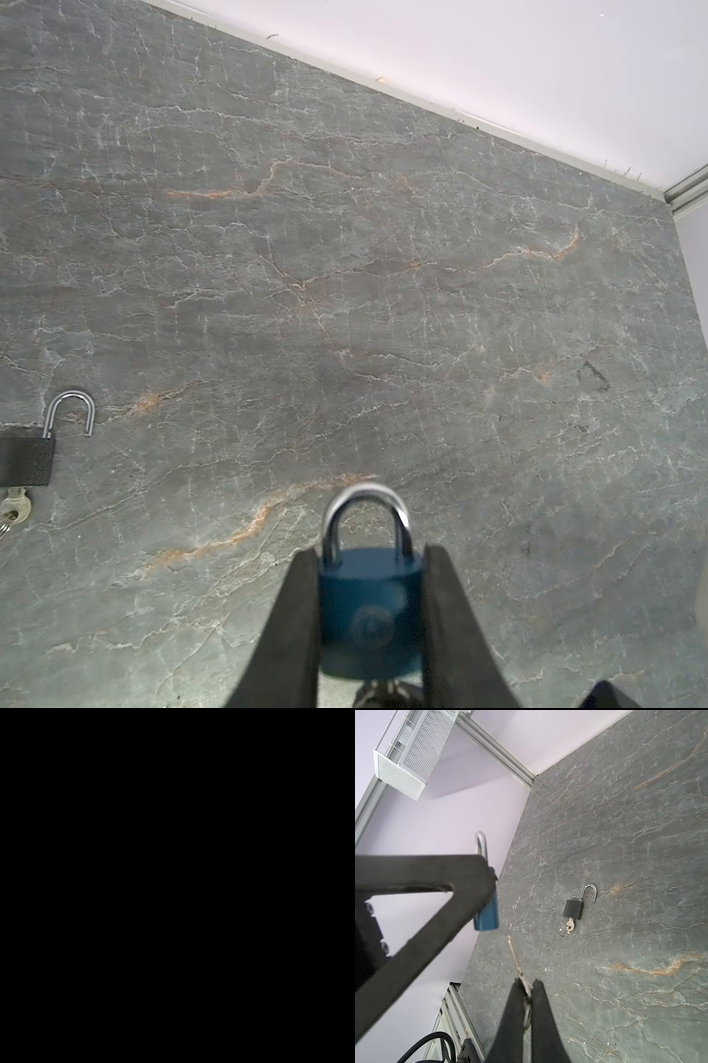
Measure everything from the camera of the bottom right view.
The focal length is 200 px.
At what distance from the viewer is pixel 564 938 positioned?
34.1 cm

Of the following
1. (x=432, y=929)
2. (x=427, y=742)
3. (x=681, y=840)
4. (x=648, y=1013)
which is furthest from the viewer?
(x=427, y=742)

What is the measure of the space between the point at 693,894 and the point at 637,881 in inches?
2.53

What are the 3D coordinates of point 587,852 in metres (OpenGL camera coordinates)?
(0.104, 0.060, -0.367)

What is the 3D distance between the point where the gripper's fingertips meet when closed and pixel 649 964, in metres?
0.196

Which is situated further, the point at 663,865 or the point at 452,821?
the point at 452,821

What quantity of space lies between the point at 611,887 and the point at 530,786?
579 millimetres

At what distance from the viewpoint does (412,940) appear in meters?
0.067

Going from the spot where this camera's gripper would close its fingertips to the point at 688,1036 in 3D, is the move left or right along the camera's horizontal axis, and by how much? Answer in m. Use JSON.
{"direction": "right", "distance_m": 0.146}

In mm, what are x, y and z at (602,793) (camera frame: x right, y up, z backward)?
(140, 171, -390)

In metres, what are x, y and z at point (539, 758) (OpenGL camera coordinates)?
(0.026, 0.399, -0.649)

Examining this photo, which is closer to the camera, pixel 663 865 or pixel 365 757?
pixel 663 865

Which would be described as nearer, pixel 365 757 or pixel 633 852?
pixel 633 852

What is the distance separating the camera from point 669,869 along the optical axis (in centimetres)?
24.9

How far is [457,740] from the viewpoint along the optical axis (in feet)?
1.977

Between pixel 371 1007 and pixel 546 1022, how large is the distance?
0.055 meters

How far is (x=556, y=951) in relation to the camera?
0.345m

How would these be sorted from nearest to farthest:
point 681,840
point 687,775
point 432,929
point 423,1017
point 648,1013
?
point 432,929 → point 648,1013 → point 681,840 → point 687,775 → point 423,1017

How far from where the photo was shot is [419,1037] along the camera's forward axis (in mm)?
610

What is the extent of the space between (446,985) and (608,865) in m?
0.606

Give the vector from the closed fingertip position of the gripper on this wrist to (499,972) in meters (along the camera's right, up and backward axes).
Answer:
(-0.069, -0.137, -0.360)

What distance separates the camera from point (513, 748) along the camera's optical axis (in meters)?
0.652

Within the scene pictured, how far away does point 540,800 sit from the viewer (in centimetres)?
59.9

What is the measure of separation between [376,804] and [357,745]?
144 mm

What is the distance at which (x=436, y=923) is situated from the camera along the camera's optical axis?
69mm

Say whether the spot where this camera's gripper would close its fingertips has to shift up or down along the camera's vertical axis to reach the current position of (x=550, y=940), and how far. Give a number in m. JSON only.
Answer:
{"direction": "down", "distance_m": 0.044}

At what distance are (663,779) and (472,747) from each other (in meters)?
0.580
